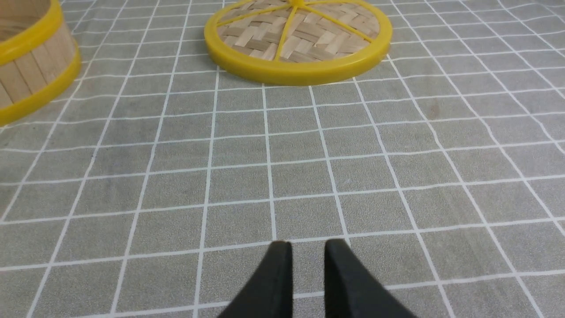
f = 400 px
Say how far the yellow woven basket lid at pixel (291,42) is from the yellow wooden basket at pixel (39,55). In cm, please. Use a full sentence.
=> In the real scene, the yellow woven basket lid at pixel (291,42) and the yellow wooden basket at pixel (39,55) are separated by 24.8 cm, point to point.
